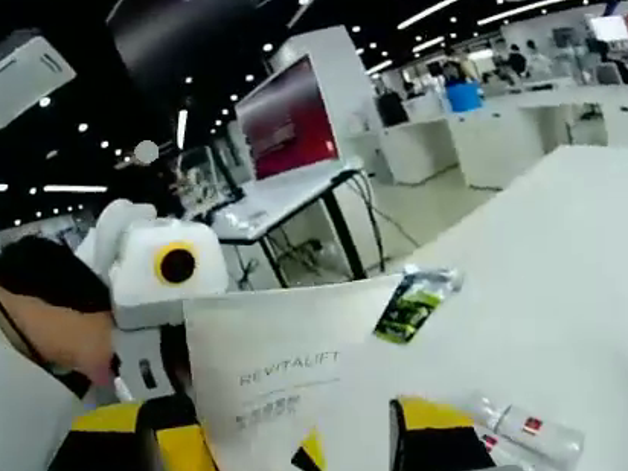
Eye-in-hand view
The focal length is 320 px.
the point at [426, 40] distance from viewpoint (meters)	4.71
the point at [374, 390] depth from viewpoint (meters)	0.32
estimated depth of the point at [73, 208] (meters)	4.05
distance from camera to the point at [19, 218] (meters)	3.66
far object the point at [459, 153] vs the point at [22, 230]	point at [22, 230]
